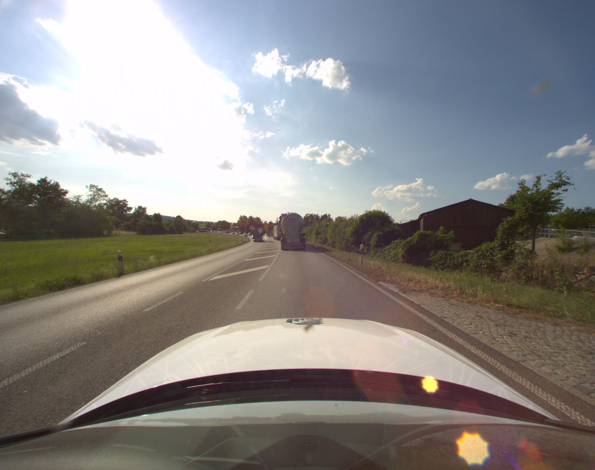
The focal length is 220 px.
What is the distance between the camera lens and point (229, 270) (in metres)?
10.0

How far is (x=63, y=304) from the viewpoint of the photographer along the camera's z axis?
207 inches

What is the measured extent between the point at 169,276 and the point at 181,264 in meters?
4.44

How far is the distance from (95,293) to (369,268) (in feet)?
29.8

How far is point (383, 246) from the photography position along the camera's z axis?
15041 millimetres

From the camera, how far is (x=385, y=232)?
15.9m

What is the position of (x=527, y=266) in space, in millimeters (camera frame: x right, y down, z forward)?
(7746, 1119, 7627)

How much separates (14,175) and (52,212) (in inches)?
352

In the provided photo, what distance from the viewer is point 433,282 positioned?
20.5ft

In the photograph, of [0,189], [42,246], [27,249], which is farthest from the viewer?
[0,189]

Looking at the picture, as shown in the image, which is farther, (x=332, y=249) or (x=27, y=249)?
(x=27, y=249)

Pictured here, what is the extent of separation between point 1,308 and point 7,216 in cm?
6386

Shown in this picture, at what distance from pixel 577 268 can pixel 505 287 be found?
75.0 inches

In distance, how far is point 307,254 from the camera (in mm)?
17243

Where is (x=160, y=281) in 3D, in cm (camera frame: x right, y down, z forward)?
(-495, 165, 781)

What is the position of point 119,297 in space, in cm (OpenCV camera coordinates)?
(-474, 163, 579)

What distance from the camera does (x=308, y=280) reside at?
24.3 ft

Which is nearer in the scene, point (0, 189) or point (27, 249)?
point (27, 249)

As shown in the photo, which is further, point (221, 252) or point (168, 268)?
point (221, 252)

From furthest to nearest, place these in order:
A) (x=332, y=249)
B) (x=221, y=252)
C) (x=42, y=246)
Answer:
(x=42, y=246) → (x=332, y=249) → (x=221, y=252)

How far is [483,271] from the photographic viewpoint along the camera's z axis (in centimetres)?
824

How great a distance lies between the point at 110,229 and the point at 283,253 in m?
71.7

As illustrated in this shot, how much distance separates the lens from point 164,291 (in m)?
6.18
